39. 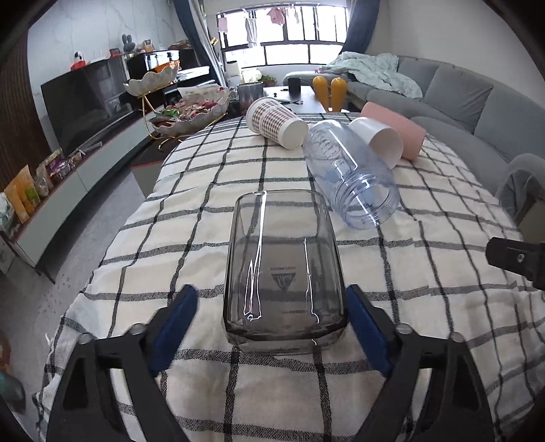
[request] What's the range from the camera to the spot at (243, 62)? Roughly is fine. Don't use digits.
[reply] three thousand four hundred thirty-nine millimetres
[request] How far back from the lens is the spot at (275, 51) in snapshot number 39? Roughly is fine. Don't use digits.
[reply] three thousand two hundred twenty-three millimetres
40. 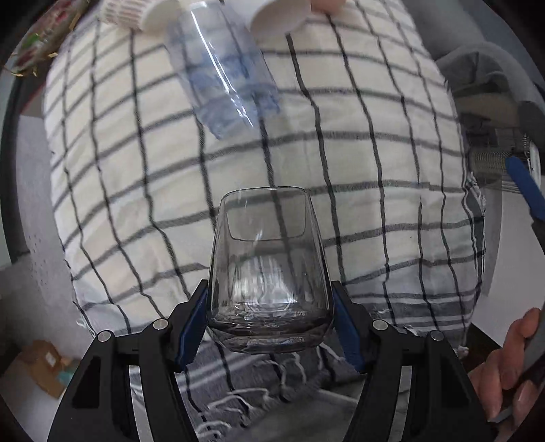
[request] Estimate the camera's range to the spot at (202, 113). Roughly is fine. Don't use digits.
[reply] one hundred sixty-five millimetres
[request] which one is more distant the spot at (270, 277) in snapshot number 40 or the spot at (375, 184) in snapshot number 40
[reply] the spot at (375, 184) in snapshot number 40
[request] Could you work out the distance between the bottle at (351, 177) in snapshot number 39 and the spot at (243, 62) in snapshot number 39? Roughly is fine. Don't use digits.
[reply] four thousand nine hundred thirty-three millimetres
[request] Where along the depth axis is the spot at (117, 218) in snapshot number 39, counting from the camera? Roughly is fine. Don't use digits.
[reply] one thousand seventy-four millimetres
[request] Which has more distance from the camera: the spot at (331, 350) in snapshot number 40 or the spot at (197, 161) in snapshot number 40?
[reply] the spot at (331, 350) in snapshot number 40
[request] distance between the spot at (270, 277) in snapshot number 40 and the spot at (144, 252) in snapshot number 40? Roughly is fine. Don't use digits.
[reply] one hundred fifty-nine millimetres
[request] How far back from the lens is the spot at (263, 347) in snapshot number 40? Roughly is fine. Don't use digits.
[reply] eighty-eight millimetres
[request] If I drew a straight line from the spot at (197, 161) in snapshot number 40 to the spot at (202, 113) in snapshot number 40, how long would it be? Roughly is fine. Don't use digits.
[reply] forty-seven millimetres
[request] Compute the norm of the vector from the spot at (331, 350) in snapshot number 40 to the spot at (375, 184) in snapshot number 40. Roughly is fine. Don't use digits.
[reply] one hundred ninety-nine millimetres
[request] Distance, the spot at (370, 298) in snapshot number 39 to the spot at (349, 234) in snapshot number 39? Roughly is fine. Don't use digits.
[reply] sixty-four millimetres
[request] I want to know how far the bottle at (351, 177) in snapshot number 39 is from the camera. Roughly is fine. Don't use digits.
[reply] one hundred fifty-three millimetres
